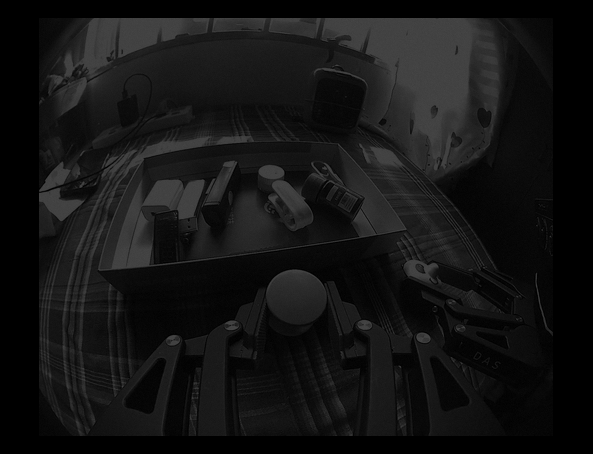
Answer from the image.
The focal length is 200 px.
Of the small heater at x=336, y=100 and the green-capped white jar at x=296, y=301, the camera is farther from the small heater.
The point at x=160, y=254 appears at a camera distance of 12 cm.
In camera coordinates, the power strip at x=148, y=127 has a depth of 28 cm.
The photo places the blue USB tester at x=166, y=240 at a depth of 12 cm.
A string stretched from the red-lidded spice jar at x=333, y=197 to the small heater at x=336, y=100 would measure 26 cm.
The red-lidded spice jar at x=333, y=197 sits 17 cm from the camera.
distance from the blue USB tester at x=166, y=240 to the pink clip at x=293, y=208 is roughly 10 cm
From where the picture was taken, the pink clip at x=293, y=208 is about 16 cm away.
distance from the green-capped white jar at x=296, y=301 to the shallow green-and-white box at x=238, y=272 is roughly 5 cm
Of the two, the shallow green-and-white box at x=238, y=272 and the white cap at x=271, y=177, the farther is the white cap.
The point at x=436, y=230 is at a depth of 22 cm.
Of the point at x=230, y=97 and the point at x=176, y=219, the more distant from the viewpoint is the point at x=230, y=97.
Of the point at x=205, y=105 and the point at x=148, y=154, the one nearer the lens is the point at x=148, y=154.
